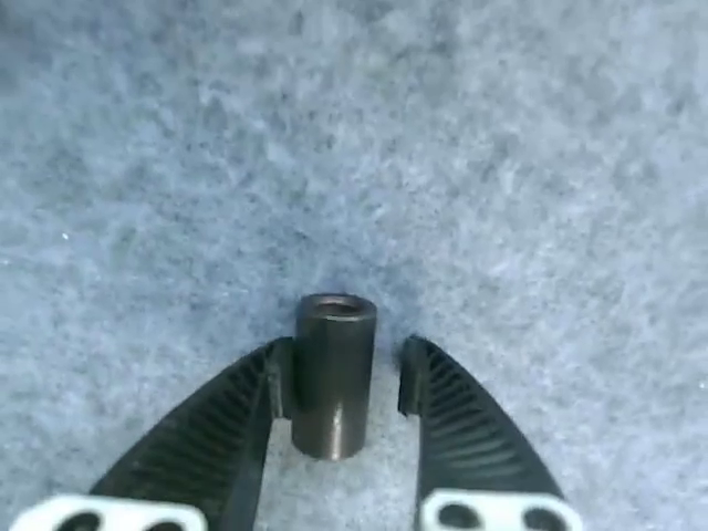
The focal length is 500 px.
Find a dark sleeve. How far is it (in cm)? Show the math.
Pixel: (335, 376)
Edges: (320, 459), (338, 295)
Apparent span = sqrt((338 - 320)**2 + (459 - 295)**2) = 165 px
Real span ~ 4.0 cm
Depth = focal length * real span / apparent span = 500 * 4.0 / 165 = 12.1 cm
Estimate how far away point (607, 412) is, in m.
0.137
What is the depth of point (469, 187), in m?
0.124
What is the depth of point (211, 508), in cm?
7.7
